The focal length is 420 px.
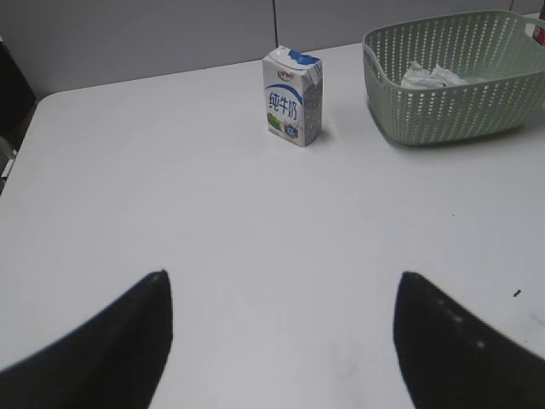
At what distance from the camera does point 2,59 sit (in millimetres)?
616

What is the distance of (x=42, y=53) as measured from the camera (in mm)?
619

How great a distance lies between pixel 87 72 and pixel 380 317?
0.560m

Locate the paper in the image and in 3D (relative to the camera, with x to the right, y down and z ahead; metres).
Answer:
[431,75], at (0.227, -0.164, 0.602)

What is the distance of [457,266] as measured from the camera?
1.296 ft

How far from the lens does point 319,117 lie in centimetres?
53.0

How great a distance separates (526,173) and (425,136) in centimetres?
11.7

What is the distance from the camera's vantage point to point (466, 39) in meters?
0.583

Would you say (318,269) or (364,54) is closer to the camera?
(318,269)

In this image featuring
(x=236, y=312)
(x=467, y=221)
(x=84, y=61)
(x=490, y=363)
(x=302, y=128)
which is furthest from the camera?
(x=84, y=61)

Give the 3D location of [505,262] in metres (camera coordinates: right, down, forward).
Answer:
(0.217, 0.068, 0.395)

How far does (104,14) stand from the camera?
0.600 meters

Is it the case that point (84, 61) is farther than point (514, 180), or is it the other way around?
point (84, 61)

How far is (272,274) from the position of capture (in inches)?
15.88

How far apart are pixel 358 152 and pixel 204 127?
21.3 cm

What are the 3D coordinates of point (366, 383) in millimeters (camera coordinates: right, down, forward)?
(73, 149, 328)

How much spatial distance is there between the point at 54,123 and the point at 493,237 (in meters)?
0.582

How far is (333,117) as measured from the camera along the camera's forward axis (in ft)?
1.889
